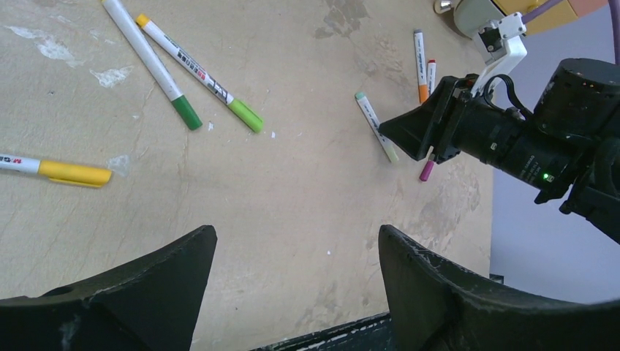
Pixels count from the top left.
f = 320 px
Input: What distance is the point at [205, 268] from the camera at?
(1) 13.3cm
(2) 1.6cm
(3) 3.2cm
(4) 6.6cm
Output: (1) 13.3cm
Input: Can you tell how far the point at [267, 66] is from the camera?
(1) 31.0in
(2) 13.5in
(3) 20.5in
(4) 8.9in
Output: (2) 13.5in
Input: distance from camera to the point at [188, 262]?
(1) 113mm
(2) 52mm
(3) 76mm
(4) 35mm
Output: (1) 113mm
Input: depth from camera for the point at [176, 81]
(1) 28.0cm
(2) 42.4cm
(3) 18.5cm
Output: (1) 28.0cm
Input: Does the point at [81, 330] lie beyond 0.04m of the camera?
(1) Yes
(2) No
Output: (1) Yes
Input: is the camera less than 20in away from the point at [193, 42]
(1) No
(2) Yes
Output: (2) Yes
